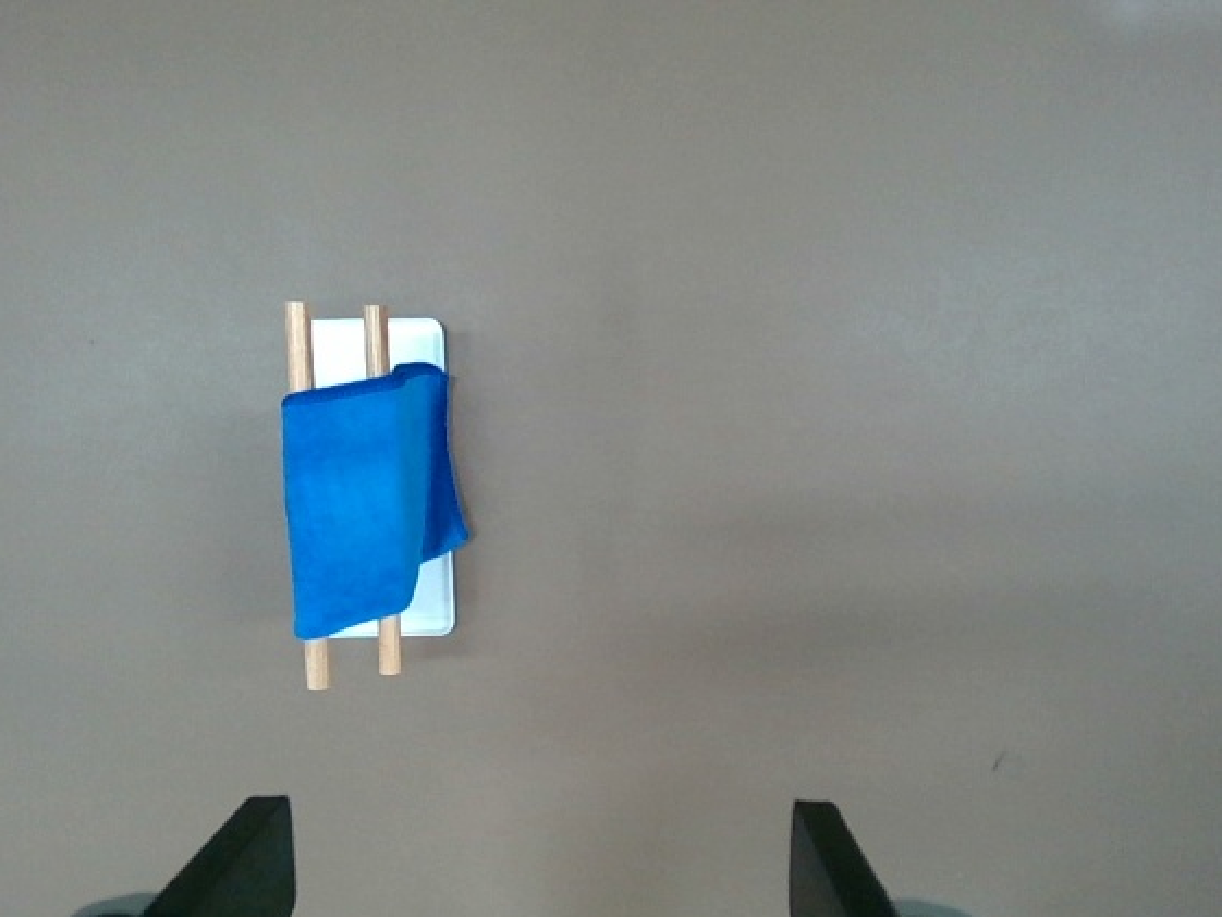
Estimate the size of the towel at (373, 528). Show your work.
Actual size ~ 14.7 cm
Edges: (355, 381), (385, 615)
Apparent size = sqrt((385 - 355)**2 + (615 - 381)**2) = 236 px
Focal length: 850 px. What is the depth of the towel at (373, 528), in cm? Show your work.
Depth = focal length * actual size / apparent size = 850 * 14.7 / 236 = 52.9 cm
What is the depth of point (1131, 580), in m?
0.68
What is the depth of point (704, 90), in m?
0.61
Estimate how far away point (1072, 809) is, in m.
0.71
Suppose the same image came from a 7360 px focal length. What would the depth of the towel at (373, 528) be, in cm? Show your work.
Depth = focal length * actual size / apparent size = 7360 * 14.7 / 236 = 458.4 cm
